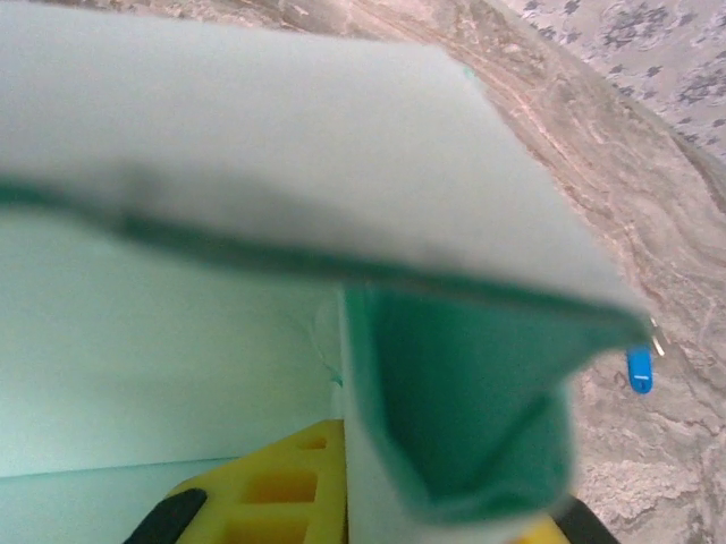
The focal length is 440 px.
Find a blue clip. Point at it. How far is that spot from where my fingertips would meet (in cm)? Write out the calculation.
Where the fingertips would meet: pixel (369, 440), depth ≈ 9.3 cm
Blue clip: pixel (641, 368), depth ≈ 32.5 cm
Ahead = object depth − fingertip depth = 32.5 − 9.3 = 23.2 cm
Right of the fingertips ≈ 20.4 cm
Down from the fingertips ≈ 3.6 cm
Straight-line distance = √(ahead² + right² + down²) = √(23.2² + 20.4² + 3.6²) = 31.1 cm
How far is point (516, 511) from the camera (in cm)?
5.9
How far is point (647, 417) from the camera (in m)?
0.323
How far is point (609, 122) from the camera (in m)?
0.393
